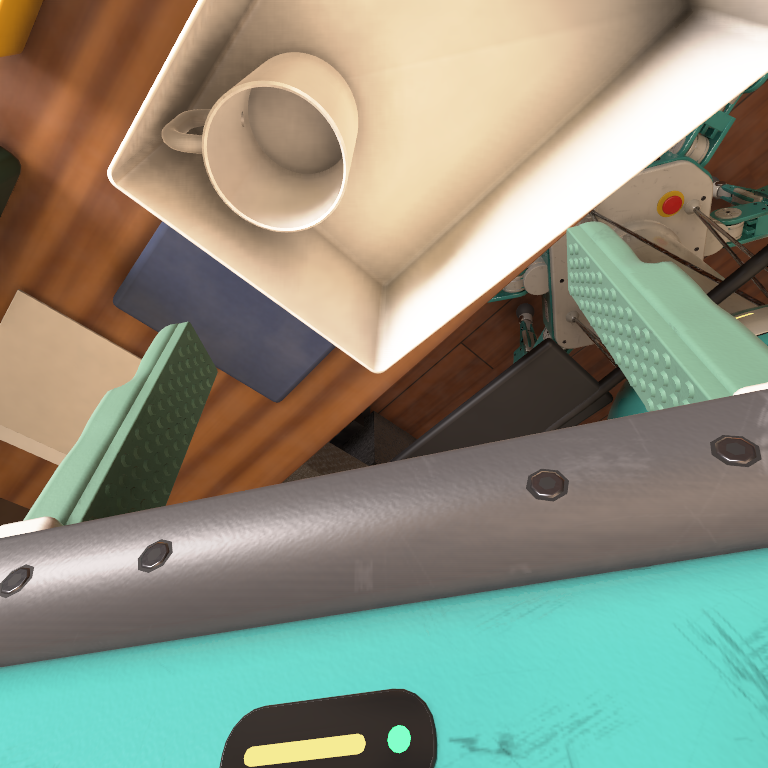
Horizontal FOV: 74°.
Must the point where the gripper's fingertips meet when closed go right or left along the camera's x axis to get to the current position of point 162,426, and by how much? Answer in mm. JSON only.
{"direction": "left", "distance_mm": 53}

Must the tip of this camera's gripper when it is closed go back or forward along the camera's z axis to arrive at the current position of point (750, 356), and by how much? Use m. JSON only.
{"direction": "back", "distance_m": 0.067}

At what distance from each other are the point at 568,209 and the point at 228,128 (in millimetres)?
230

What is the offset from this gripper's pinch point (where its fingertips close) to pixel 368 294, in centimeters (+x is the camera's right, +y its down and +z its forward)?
(-1.2, -5.6, 29.9)

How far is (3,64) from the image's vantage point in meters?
0.394

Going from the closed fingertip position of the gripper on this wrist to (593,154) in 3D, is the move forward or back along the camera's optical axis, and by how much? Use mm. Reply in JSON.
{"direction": "forward", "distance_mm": 173}

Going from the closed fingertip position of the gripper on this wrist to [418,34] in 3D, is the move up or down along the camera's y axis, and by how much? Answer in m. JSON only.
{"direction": "up", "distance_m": 0.216}

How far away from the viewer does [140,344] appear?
555 millimetres

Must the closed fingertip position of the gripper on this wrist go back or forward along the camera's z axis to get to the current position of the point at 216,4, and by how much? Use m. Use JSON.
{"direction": "forward", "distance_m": 0.109}

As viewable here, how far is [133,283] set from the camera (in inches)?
18.82

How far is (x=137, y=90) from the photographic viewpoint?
408 mm

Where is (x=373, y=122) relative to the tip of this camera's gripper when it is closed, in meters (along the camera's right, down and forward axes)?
(-0.006, -0.176, 0.235)

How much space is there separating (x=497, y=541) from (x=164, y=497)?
0.093 m

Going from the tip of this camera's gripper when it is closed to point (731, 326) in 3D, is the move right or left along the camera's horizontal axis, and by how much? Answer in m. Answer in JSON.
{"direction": "right", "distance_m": 0.064}

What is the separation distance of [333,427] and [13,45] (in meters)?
0.455

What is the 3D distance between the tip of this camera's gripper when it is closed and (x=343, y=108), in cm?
23.6

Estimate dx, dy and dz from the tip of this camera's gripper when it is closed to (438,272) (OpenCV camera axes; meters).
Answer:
(0.046, -0.066, 0.256)

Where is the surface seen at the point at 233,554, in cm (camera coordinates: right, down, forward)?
(-1.9, 2.1, 6.3)

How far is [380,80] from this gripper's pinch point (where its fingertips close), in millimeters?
292

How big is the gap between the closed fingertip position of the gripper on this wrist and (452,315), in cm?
20.7
